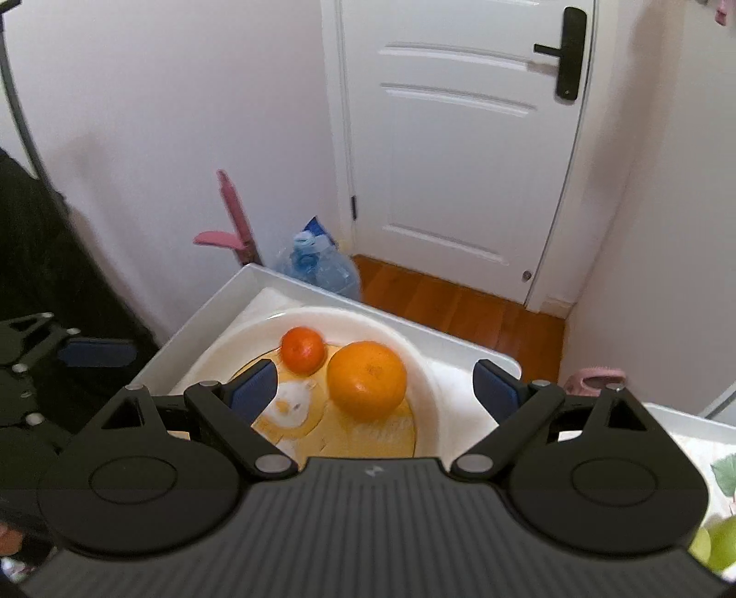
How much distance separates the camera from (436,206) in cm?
119.6

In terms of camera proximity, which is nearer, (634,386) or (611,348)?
(634,386)

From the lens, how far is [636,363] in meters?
0.506

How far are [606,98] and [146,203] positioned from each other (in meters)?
1.174

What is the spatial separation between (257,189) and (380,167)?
1.543 feet

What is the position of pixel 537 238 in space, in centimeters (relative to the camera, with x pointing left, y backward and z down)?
(-56.9, -108.0, -15.2)

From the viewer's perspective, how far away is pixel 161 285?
709mm

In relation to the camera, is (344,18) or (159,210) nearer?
(159,210)

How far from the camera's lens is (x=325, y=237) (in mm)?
941

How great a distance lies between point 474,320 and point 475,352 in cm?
106.1

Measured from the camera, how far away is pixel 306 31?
2.745ft

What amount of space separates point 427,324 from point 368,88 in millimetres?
867

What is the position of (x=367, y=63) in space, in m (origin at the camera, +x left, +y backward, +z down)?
(0.018, -0.937, -0.707)

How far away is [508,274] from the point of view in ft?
4.056

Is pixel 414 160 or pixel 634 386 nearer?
pixel 634 386

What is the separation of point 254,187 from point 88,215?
1.648 feet

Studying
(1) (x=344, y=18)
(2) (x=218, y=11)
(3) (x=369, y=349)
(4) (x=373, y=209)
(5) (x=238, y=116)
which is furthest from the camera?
(4) (x=373, y=209)

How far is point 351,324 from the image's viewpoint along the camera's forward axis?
0.914 ft

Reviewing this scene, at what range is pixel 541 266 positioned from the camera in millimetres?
1138

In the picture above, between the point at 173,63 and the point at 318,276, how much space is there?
640 mm

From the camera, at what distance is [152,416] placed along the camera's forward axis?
6.7cm

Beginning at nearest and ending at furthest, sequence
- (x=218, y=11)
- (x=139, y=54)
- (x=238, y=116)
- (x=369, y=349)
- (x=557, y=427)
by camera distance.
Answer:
(x=557, y=427) → (x=369, y=349) → (x=139, y=54) → (x=218, y=11) → (x=238, y=116)

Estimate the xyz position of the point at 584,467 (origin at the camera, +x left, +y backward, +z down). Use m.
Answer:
(-0.040, -0.048, 0.035)
